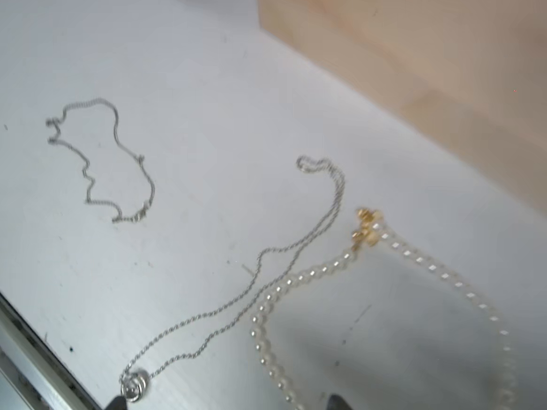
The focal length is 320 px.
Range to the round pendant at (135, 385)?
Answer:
Looks like 0.174 metres.
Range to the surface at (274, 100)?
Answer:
Looks like 0.238 metres.
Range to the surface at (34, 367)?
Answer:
Looks like 0.174 metres.
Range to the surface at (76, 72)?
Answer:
Looks like 0.250 metres.
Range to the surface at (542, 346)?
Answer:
Looks like 0.188 metres.
